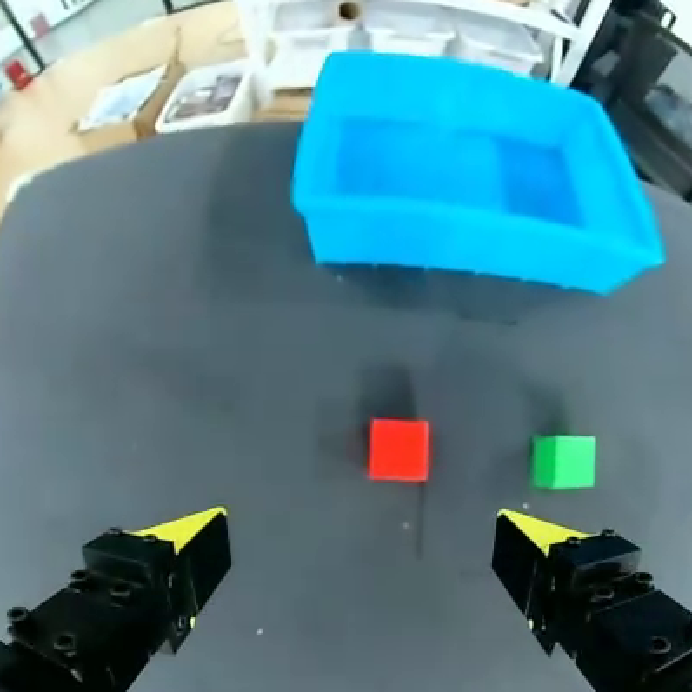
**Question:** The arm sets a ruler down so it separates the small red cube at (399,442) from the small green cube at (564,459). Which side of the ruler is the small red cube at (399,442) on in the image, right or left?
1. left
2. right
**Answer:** 1

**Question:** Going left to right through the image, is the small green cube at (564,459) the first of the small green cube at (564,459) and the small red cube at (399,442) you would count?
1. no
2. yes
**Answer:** 1

